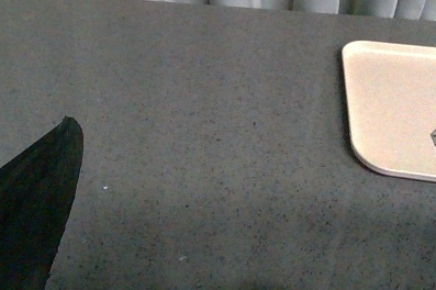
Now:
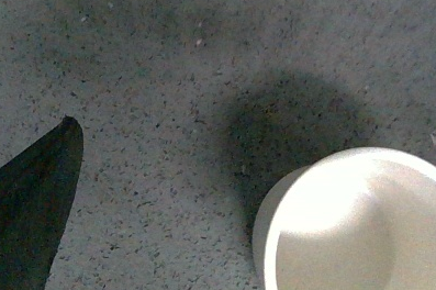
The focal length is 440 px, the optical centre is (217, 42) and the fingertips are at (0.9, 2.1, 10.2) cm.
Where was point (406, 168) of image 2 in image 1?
out of view
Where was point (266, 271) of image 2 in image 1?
out of view
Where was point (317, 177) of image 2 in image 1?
out of view
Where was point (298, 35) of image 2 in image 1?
[266, 250]
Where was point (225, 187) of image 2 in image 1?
out of view
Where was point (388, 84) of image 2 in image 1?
out of view
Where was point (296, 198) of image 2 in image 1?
out of view
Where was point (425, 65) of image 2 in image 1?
[381, 272]
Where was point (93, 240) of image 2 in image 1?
out of view
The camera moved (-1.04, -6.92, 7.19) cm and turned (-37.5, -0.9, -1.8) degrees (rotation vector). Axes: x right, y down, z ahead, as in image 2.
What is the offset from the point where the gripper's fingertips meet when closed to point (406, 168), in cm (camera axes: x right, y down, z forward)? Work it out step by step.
Match in image 1: out of view, so can't triangulate
Depth by eye ≈ 18.3 cm
Right of the camera ≈ 8.0 cm
Down from the camera ≈ 5.3 cm
From the fingertips = (right, down, depth) - fingertips = (8.0, 5.3, 18.3) - (0.9, 2.1, 10.2) = (7.1, 3.2, 8.1) cm
If I closed now, would that point be between the fingertips? no
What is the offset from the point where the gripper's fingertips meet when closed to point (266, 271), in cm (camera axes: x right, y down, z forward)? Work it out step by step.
Match in image 1: out of view, so can't triangulate
Depth by eye ≈ 15.6 cm
Right of the camera = (x - centre x) × depth / focal length = (266 - 217) × 15.6 / 440 = 1.7 cm
Down from the camera = (y - centre y) × depth / focal length = (271 - 42) × 15.6 / 440 = 8.1 cm
From the fingertips = (right, down, depth) - fingertips = (1.7, 8.1, 15.6) - (0.9, 2.1, 10.2) = (0.8, 6.0, 5.4) cm
If I closed now, would that point be between the fingertips? no
